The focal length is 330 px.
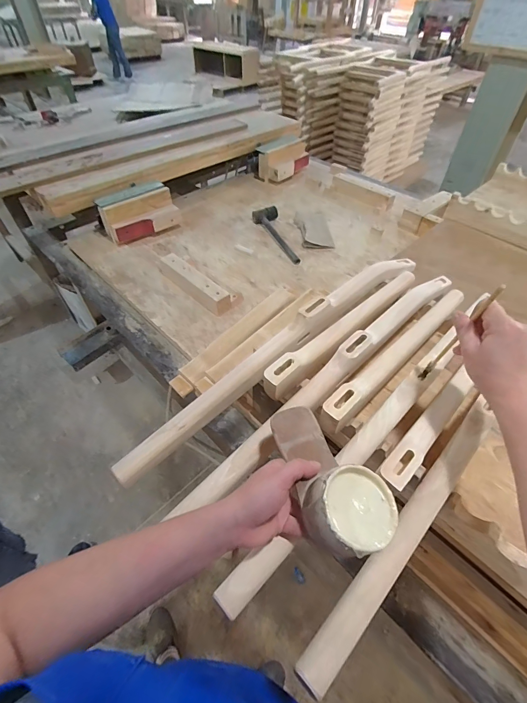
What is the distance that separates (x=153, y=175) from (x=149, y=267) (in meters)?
0.43

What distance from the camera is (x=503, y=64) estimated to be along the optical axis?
144.9 centimetres

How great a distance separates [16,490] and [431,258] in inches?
68.34

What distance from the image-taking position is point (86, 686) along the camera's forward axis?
0.682 ft

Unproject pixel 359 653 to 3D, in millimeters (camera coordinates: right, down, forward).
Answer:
(290, 910, 1008)

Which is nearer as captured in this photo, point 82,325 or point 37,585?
point 37,585

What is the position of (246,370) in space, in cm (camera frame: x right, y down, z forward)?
(-2.7, 3.0, 52.2)

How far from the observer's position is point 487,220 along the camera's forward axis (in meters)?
0.95

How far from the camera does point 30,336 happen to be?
187.1cm

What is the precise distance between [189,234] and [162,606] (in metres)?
1.28

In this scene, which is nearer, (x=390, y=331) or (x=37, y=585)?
(x=37, y=585)

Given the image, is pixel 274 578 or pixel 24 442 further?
pixel 24 442

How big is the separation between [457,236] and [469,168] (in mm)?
1186

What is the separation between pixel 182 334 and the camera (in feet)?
2.96

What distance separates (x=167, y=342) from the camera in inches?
35.66

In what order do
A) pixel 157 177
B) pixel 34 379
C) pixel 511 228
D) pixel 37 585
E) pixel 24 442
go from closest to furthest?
pixel 37 585
pixel 511 228
pixel 157 177
pixel 24 442
pixel 34 379

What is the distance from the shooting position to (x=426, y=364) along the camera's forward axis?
503 millimetres

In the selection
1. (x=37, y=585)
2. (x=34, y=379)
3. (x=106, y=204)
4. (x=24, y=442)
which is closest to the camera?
(x=37, y=585)

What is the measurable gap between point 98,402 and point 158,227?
933 mm

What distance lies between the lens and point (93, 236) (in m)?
1.24

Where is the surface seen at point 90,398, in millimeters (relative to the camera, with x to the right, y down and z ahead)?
(-854, 232, 1653)

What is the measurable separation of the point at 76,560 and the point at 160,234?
3.675 feet

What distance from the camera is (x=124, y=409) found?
1691mm
